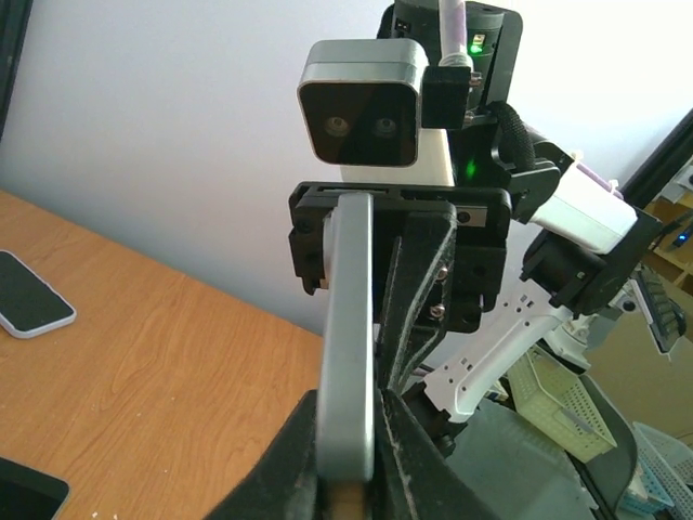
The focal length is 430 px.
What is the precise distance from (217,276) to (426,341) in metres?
0.694

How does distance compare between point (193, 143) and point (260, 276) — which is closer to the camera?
point (193, 143)

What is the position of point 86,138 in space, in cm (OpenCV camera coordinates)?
(-43.1, -20.6, 70.4)

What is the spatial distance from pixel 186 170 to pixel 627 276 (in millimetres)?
662

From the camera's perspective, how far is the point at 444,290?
0.604ft

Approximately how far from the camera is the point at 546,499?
74.4 cm

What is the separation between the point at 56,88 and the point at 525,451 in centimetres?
107.0

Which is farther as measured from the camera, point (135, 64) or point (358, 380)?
point (135, 64)

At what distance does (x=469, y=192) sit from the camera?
0.188 meters

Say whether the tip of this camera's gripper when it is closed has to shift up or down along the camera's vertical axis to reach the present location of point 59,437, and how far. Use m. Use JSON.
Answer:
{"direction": "down", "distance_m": 0.141}

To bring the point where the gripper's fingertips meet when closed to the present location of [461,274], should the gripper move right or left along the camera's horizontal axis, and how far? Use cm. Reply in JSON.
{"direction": "right", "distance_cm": 5.5}

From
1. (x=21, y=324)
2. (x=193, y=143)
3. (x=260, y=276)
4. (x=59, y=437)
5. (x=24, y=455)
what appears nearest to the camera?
(x=24, y=455)

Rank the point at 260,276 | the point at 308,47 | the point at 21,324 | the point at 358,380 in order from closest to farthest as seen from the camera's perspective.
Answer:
the point at 358,380
the point at 21,324
the point at 308,47
the point at 260,276

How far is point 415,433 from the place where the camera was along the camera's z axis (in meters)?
0.070

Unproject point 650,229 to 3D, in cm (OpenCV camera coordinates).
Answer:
(30.4, -3.2, 41.5)

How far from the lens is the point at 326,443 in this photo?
0.056 meters

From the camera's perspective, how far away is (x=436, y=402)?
0.541 m

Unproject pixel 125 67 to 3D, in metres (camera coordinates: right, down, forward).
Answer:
(-0.343, -0.304, 0.660)

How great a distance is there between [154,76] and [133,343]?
1.367 feet

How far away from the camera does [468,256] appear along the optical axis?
0.644ft

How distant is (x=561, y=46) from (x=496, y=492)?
72.2 cm

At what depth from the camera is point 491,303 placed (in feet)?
0.670

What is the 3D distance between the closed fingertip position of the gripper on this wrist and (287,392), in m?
0.574

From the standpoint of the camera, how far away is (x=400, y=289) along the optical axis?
6.00 inches

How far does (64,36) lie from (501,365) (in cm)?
78.8

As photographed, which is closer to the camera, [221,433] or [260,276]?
[221,433]

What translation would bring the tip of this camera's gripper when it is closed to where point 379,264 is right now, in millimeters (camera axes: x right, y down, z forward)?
(13, -33, 73)
